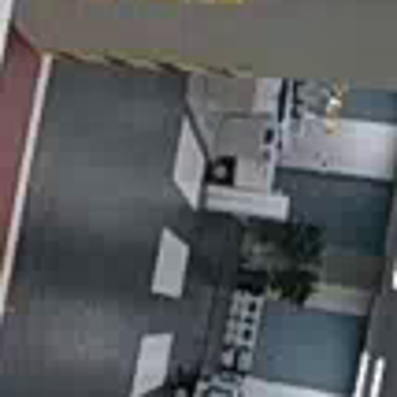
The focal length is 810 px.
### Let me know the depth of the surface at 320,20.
237.4 centimetres

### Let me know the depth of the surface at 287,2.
226.0 centimetres

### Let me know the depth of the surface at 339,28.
240.3 centimetres

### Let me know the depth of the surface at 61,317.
412.0 centimetres

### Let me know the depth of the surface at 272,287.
1370.7 centimetres

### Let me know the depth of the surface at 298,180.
1379.7 centimetres

